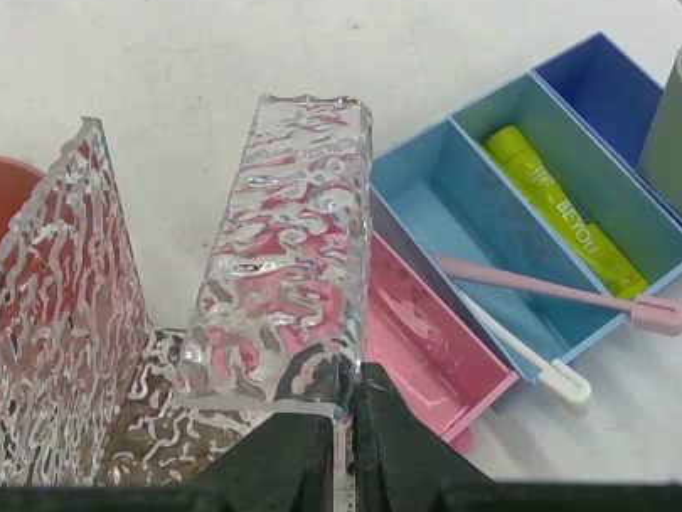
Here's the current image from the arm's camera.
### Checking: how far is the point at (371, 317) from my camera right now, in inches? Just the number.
17.0

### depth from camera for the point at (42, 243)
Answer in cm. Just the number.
15.8

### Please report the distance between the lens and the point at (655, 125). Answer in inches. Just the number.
15.9

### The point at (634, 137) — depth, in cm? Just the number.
49.4

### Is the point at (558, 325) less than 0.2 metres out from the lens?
No.

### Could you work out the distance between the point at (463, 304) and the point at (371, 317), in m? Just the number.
0.078

